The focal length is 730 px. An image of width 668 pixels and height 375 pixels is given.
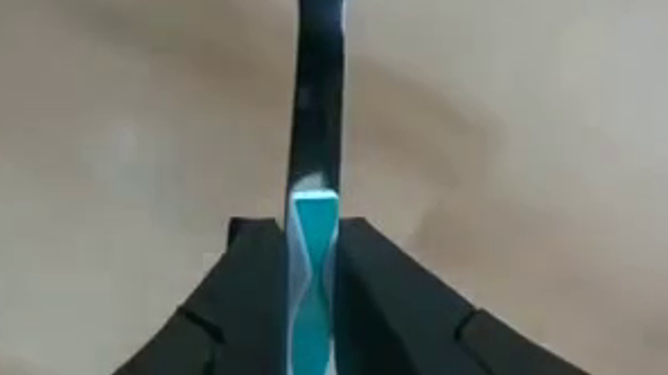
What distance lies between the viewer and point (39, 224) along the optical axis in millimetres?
149

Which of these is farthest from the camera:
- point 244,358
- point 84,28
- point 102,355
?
point 102,355

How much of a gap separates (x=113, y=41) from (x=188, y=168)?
0.098 ft

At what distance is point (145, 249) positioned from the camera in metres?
0.15

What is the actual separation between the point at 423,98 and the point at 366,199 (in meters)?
0.03

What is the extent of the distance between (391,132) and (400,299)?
0.256 feet

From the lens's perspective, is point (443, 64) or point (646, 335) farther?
point (646, 335)

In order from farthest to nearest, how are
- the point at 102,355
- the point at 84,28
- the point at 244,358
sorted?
the point at 102,355, the point at 84,28, the point at 244,358

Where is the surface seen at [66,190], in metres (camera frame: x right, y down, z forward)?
(-0.056, 0.001, 0.148)

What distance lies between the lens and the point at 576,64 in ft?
0.52

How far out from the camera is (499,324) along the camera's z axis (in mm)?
77

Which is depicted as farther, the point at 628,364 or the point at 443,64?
the point at 628,364

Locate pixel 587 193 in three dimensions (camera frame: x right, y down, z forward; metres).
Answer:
(0.055, 0.001, 0.167)

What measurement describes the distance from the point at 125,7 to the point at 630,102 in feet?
0.35

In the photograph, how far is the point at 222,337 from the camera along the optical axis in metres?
0.07

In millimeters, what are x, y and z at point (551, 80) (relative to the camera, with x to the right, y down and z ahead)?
(45, -23, 158)

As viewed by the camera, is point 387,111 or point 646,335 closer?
point 387,111

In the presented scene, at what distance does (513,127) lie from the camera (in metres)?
0.16

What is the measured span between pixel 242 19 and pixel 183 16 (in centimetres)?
1.2

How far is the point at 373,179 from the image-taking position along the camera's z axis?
159 mm

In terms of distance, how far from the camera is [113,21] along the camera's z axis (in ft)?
0.46

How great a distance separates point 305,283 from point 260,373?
33 mm

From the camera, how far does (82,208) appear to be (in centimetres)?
15.0
